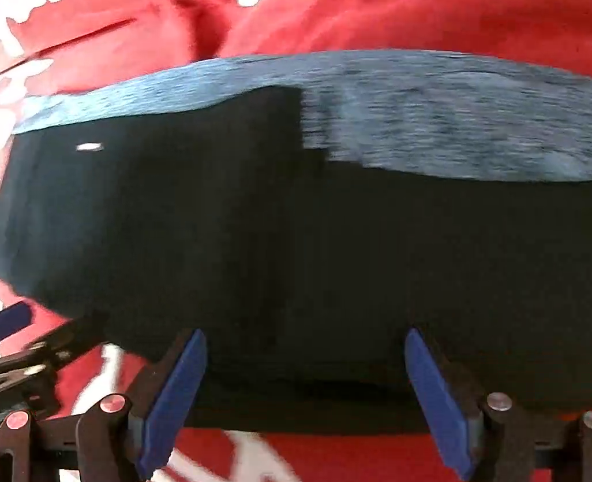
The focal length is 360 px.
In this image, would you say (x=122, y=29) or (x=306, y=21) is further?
(x=122, y=29)

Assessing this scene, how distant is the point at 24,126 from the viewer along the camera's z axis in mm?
269

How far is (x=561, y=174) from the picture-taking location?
0.411 feet

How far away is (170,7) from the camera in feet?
0.904

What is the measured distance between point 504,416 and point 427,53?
0.177 meters

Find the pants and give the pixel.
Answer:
[428,263]

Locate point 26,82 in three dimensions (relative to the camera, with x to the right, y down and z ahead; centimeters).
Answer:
(-37.3, -21.6, 34.9)

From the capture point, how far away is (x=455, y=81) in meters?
0.155

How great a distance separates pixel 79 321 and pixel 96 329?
0.033 ft

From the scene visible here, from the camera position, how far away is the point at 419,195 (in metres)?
0.144

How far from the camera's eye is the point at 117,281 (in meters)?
0.212

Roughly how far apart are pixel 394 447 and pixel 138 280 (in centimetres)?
17.6

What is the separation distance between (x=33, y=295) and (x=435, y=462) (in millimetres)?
309

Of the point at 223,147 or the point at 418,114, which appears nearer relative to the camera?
the point at 418,114

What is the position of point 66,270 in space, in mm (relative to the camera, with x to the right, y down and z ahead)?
(-175, 22, 229)

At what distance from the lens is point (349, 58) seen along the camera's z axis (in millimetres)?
180

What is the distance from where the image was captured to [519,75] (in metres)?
0.147

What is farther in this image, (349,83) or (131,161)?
(131,161)
